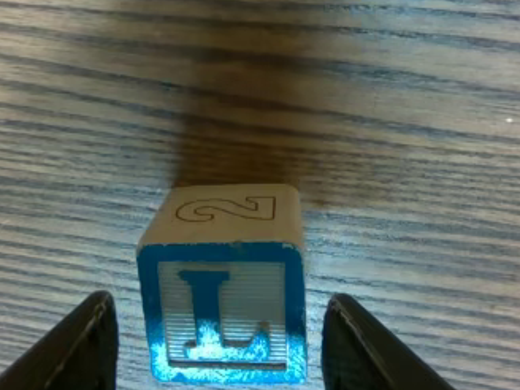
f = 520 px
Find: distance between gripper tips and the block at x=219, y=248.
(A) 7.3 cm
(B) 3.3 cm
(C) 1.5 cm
(C)
